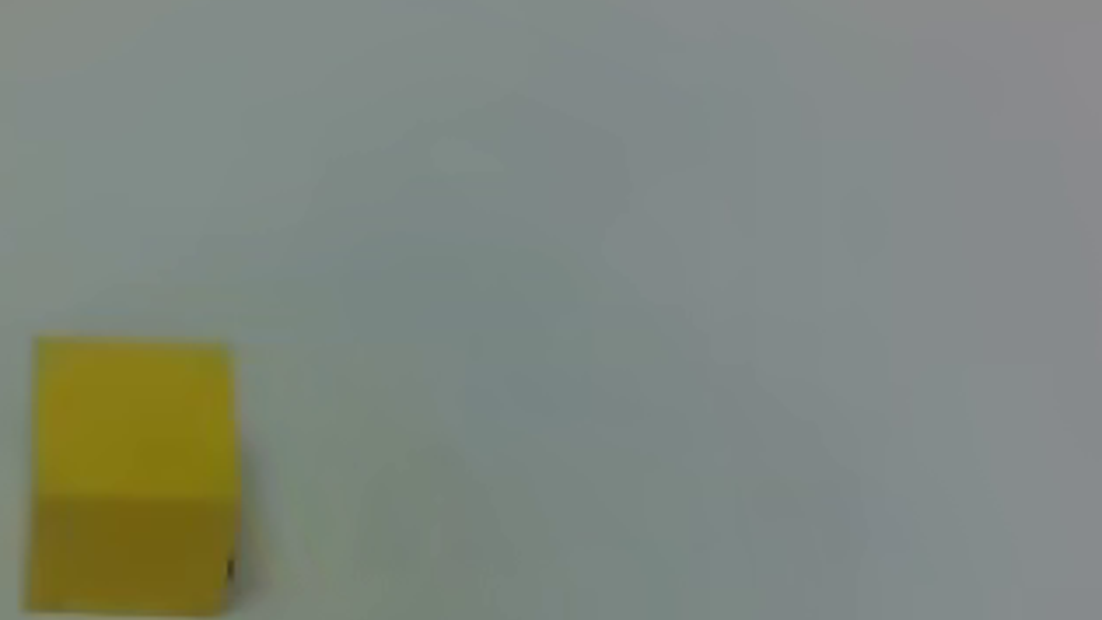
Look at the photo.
Does the yellow cube at [131, 474] have to shift right or left so it's in the horizontal middle of the photo?
right
In the robot's view, is the yellow cube at [131, 474] narrower than 0.063 m?
yes
